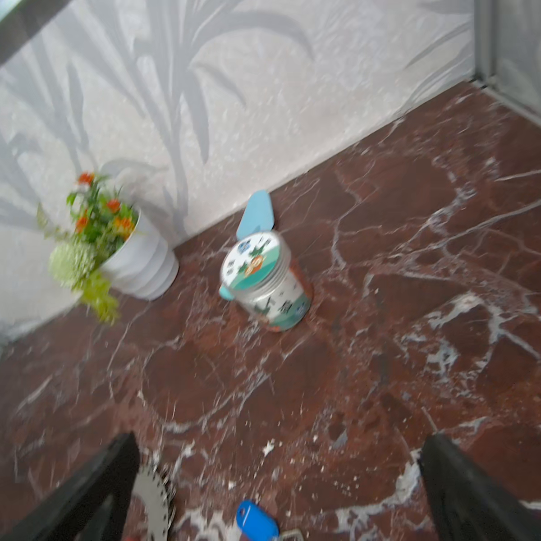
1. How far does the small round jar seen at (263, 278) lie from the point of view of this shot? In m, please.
It's 0.317 m away.
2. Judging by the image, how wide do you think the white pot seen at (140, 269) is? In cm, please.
My estimate is 10.7 cm.
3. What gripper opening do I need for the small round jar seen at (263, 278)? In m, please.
Just about 0.074 m.
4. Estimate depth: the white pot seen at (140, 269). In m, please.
Maybe 0.491 m.
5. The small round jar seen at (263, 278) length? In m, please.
Estimated 0.113 m.
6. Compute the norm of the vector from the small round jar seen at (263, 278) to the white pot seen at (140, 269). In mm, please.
Straight line: 270 mm.
